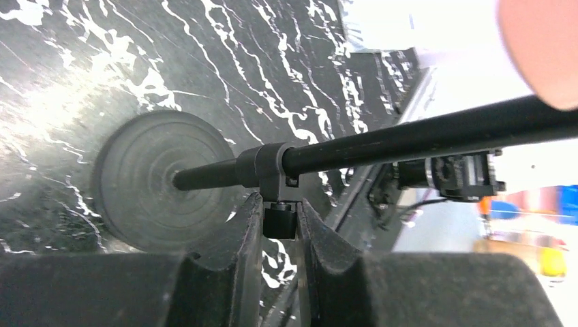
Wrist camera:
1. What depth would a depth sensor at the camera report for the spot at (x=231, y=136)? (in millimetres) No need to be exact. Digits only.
286
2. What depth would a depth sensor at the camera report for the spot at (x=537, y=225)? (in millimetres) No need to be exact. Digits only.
2172
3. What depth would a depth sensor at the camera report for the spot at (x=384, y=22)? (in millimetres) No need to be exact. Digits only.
434
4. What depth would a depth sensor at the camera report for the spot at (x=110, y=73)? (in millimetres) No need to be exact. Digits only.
217
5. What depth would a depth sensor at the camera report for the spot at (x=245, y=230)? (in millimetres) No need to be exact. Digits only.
96
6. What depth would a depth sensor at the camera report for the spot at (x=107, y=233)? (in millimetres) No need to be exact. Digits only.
210
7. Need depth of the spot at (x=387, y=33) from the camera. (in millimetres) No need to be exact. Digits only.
437
